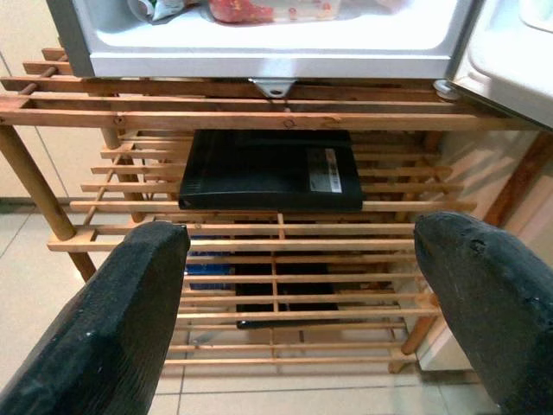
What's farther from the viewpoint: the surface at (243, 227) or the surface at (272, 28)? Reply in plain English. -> That would be the surface at (243, 227).
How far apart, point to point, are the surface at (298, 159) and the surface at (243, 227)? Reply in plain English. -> roughly 13.9cm
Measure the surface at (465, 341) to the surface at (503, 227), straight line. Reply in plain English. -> It comes to 46.5cm.
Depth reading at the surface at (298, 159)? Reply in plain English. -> Approximately 52.4cm.
